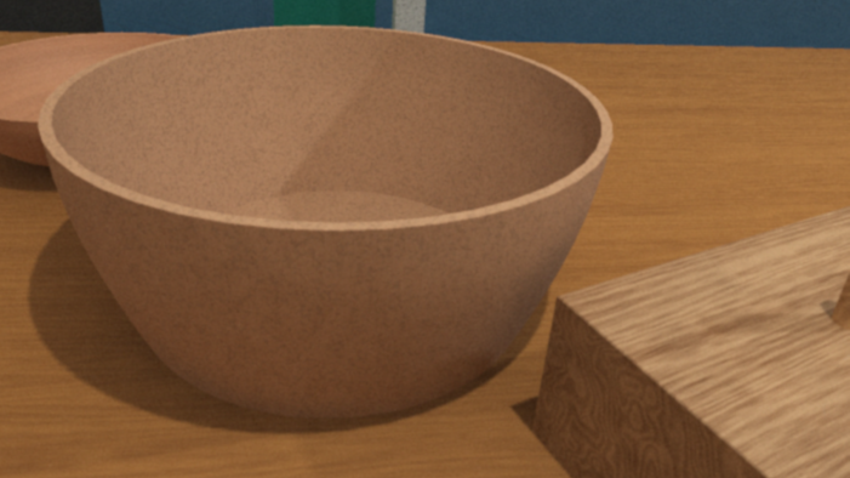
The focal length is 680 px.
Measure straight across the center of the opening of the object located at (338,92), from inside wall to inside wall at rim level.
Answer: 0.236 m
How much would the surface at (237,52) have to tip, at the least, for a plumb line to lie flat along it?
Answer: 5 degrees
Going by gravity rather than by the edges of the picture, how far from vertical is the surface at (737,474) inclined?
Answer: 0 degrees
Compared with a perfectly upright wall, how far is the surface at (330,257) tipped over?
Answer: 4 degrees
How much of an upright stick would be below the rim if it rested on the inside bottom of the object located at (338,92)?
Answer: 0.100 m
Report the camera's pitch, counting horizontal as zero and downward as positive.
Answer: 31 degrees
